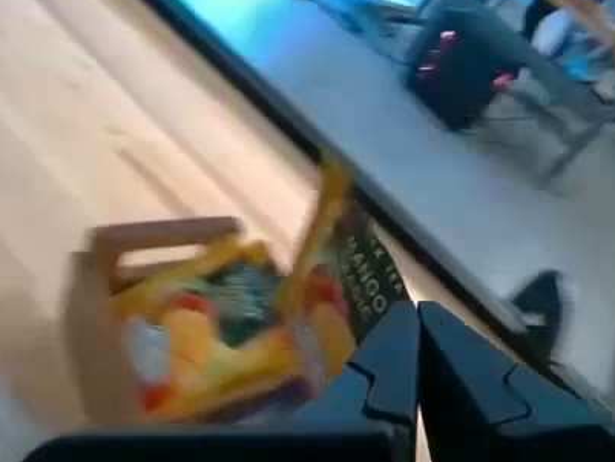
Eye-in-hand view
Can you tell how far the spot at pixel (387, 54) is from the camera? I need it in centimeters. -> The range from the camera to the spot at pixel (387, 54) is 324.5 centimeters.
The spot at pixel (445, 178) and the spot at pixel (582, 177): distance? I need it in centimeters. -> distance from the spot at pixel (445, 178) to the spot at pixel (582, 177) is roughly 149.7 centimeters
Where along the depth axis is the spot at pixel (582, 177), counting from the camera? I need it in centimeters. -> The spot at pixel (582, 177) is at a depth of 327.2 centimeters.
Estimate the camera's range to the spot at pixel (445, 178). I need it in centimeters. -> From where the picture was taken, the spot at pixel (445, 178) is about 243.3 centimeters away.
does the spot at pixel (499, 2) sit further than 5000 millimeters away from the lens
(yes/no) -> no
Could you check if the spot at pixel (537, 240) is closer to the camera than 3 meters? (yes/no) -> yes
